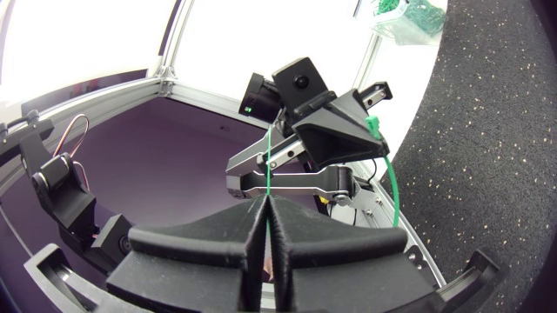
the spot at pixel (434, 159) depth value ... 305mm
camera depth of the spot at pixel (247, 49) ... 686mm
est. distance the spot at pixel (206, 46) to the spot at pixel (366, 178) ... 722mm
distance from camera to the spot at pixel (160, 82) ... 645mm
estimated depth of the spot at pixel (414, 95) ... 416mm
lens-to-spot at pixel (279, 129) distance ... 255mm
